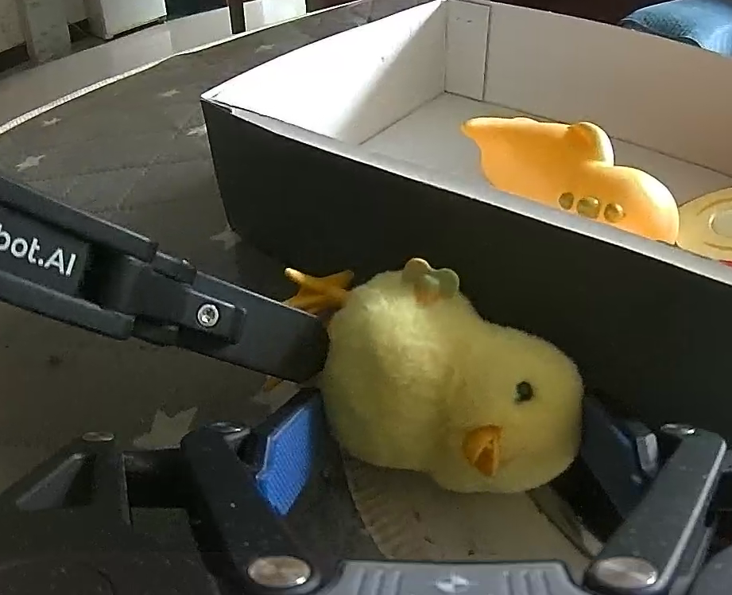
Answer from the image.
Question: depth from camera for the yellow plush chick seen at column 443, row 390
(Unit: inches)
Answer: ~5.0 inches

Question: Less than 200 inches between the lens and the spot at pixel column 19, row 8? Return a boolean.
Answer: true

Question: Report the depth value at the spot at pixel column 284, row 316. (Unit: inches)
Answer: ~5.6 inches

Question: Compare the depth of the dark cardboard box seen at column 532, row 278 and the spot at pixel column 415, row 291. Which is farther?
Answer: the dark cardboard box seen at column 532, row 278

Question: Please tell me whether the spot at pixel column 0, row 201 or the spot at pixel column 119, row 67 is farther from the camera.
Answer: the spot at pixel column 119, row 67

